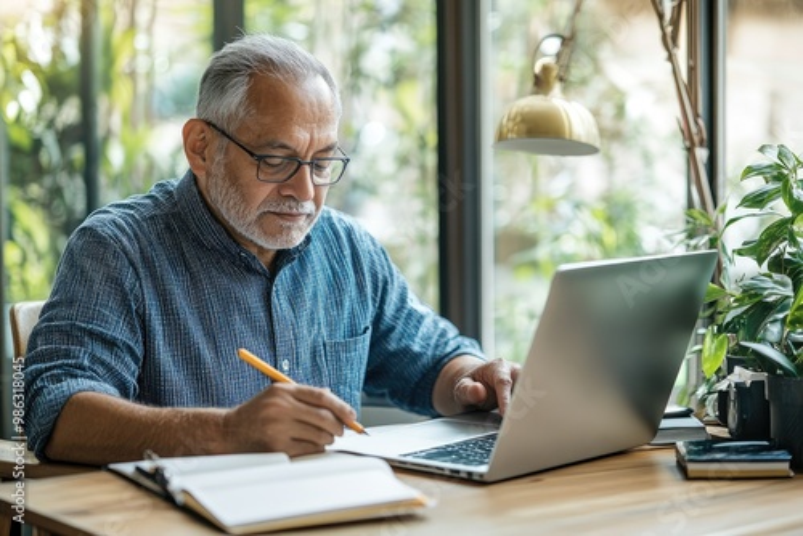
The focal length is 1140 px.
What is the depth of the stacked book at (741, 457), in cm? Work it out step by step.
Endpoints: (676, 459), (791, 459)
Real size ≈ 14.9 cm
Size in the image = 791 - 676 = 115 px
Depth = focal length × real size / size in the image = 1140 × 14.9 / 115 = 147.7 cm
